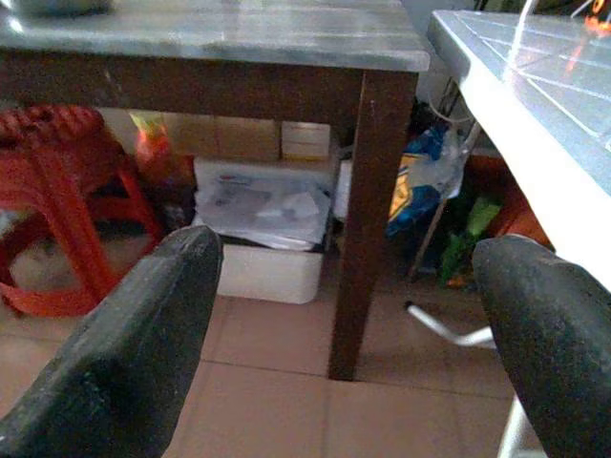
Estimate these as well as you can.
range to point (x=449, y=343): 36.3 inches
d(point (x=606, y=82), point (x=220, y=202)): 29.9 inches
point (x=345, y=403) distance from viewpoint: 32.1 inches
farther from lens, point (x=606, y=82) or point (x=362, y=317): point (x=362, y=317)
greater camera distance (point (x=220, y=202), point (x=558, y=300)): point (x=220, y=202)
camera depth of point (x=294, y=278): 36.9 inches
